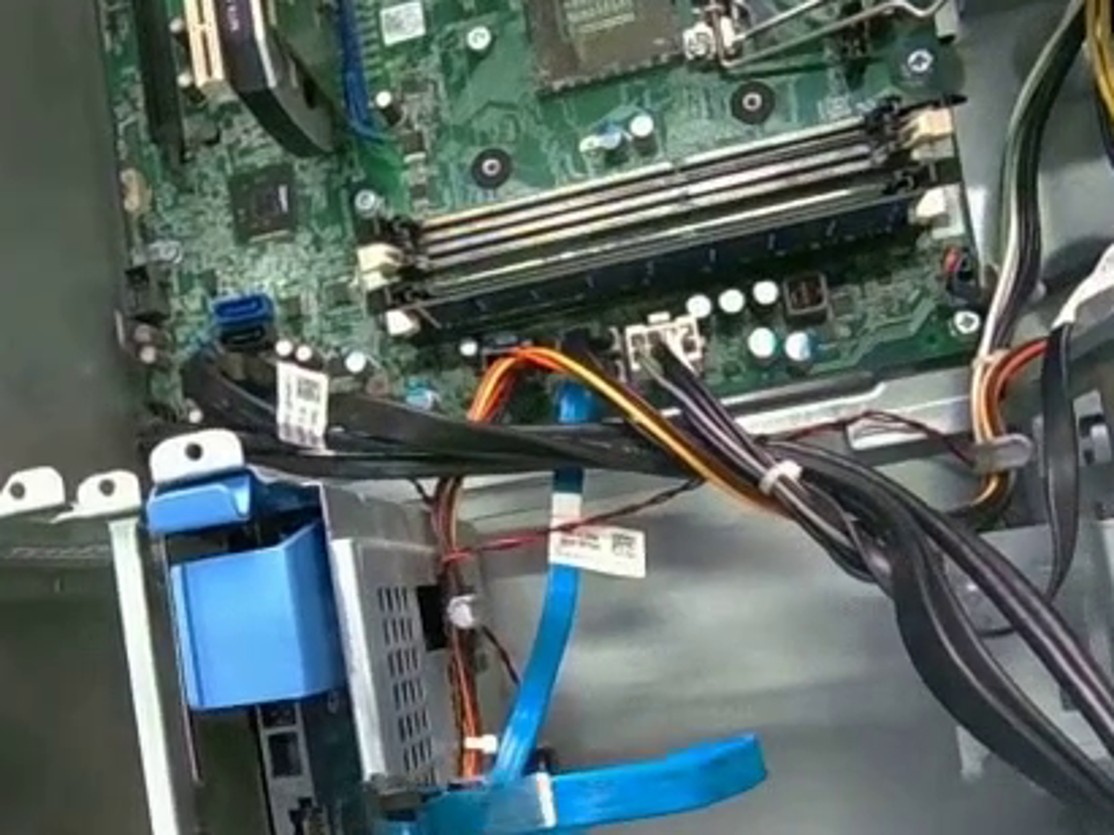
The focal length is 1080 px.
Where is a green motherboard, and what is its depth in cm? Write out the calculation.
Position in the image: (529, 85)
Endpoints: (119, 160), (948, 143)
Apparent span = sqrt((948 - 119)^2 + (160 - 143)^2) = 829 px
Real span: about 24.8 cm
Distance = focal length * real span / apparent span = 1080 * 24.8 / 829 = 32.3 cm
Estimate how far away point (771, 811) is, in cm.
31.7
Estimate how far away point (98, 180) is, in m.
0.340
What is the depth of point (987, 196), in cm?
28.9
